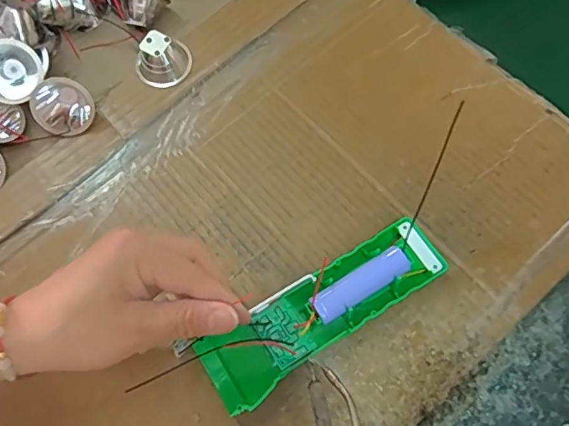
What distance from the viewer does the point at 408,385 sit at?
0.32 metres

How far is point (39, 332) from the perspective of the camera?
23.8 cm

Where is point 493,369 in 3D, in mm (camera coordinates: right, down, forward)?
(125, 94, 325)

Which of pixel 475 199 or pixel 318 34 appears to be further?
pixel 318 34

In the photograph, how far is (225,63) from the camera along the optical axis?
384mm

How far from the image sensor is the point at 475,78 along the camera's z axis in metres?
0.37

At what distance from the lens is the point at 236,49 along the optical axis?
1.265 feet

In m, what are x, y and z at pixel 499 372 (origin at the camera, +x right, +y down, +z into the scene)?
(0.129, 0.096, 0.326)

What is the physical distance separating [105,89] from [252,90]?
0.368 feet

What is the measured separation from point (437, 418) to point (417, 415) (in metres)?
0.01

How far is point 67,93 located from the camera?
35.9 centimetres

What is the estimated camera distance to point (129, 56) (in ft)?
1.25

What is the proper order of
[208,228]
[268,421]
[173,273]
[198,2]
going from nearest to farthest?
[173,273], [268,421], [208,228], [198,2]

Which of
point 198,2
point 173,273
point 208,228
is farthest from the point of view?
point 198,2

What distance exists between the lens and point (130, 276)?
0.820ft

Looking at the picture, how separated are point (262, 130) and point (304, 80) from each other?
0.171ft

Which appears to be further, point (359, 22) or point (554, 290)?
point (359, 22)

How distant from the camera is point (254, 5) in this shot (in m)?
0.40

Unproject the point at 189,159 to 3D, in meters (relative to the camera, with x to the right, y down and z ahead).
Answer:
(-0.070, -0.039, 0.366)

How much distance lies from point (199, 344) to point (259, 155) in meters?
0.14

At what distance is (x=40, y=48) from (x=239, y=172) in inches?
6.67

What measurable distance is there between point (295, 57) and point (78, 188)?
19.0cm

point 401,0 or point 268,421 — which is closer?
point 268,421
